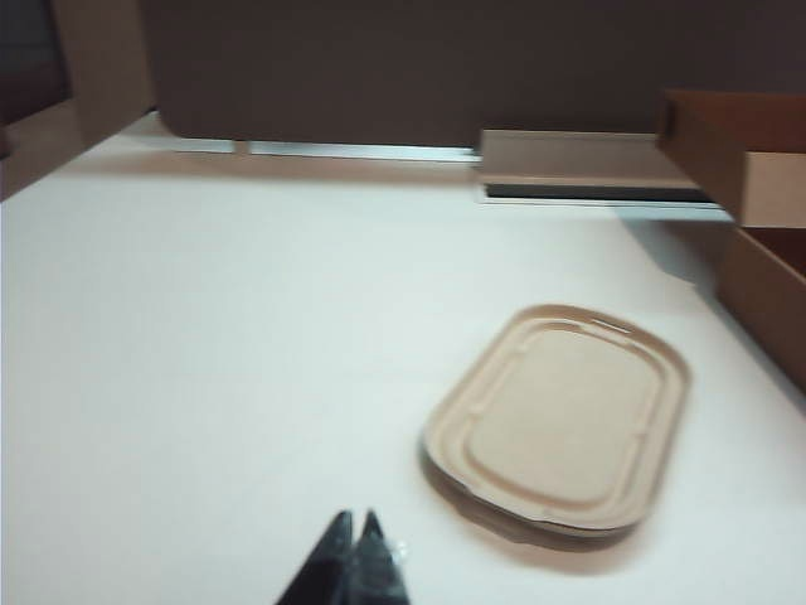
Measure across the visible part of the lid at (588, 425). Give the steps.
Real size ~ 12.1 cm
Opposite edges: (461, 382), (665, 451)
Size in pixels = sqrt((665 - 461)**2 + (451 - 382)**2) = 215 px
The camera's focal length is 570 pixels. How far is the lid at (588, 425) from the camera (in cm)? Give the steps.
Distance from the camera = focal length * real size / size in pixels = 570 * 12.1 / 215 = 32.1 cm
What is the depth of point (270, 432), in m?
0.323
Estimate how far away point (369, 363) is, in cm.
38.2
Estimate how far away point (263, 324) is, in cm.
41.8
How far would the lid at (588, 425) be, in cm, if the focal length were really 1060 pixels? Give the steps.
Distance from the camera = focal length * real size / size in pixels = 1060 * 12.1 / 215 = 59.7 cm
